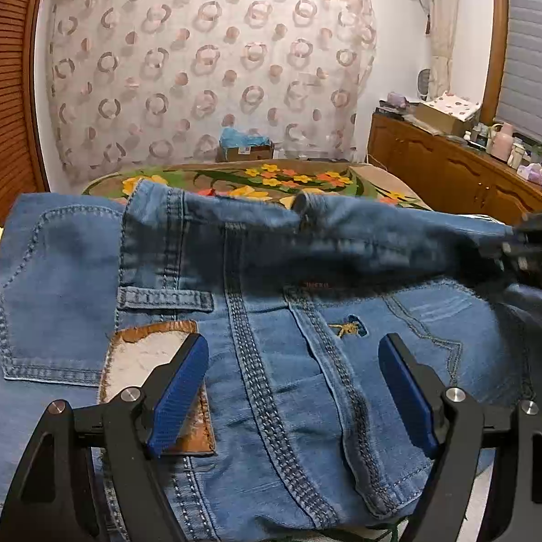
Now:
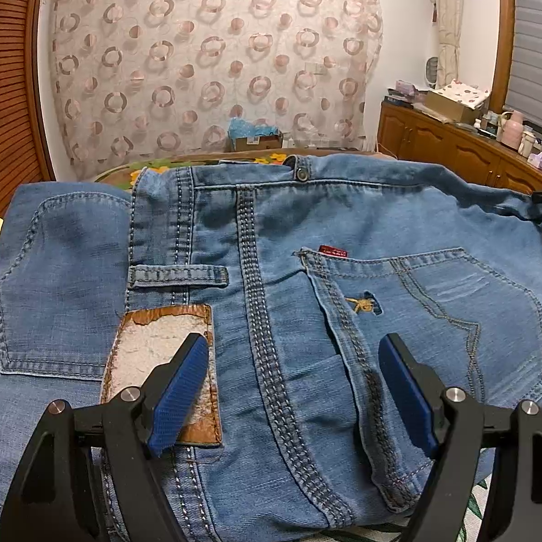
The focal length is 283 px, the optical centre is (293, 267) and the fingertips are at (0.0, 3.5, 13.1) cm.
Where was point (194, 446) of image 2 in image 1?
[190, 455]
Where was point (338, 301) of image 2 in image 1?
[321, 329]
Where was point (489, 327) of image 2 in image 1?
[471, 346]
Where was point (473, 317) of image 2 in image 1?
[456, 336]
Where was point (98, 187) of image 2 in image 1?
[97, 200]
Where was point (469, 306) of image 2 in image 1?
[452, 325]
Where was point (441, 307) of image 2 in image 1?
[425, 327]
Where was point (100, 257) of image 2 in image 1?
[102, 268]
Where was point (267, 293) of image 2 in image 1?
[251, 319]
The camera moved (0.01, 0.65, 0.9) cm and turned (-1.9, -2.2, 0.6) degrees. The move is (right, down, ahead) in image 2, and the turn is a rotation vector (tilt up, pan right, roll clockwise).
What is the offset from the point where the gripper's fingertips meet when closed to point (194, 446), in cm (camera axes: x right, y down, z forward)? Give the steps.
Same point in image 1: (190, 455)
Lens distortion: too large to triangulate
Depth ≈ 8.3 cm
Right of the camera ≈ -3.6 cm
Down from the camera ≈ 6.5 cm
Offset = (right, down, depth) - fingertips = (-3.6, 6.5, 8.3) - (0.0, 3.5, 13.1) = (-3.6, 3.0, -4.8) cm
If I closed now, would that point be between the fingertips? no
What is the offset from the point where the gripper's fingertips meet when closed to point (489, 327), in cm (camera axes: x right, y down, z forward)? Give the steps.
Same point in image 1: (471, 346)
Lens distortion: too large to triangulate
Depth ≈ 13.7 cm
Right of the camera ≈ 11.7 cm
Down from the camera ≈ 3.6 cm
Offset = (right, down, depth) - fingertips = (11.7, 3.6, 13.7) - (0.0, 3.5, 13.1) = (11.7, 0.1, 0.6) cm
If I closed now, would that point be between the fingertips? no
